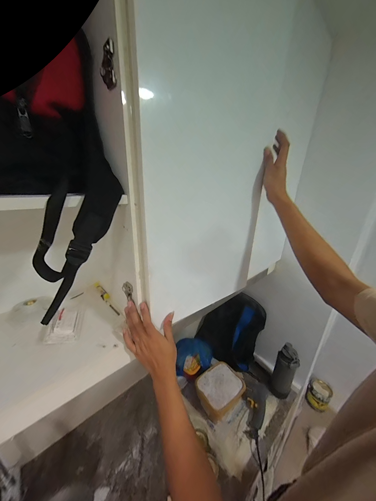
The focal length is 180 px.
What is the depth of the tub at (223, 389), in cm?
85.0
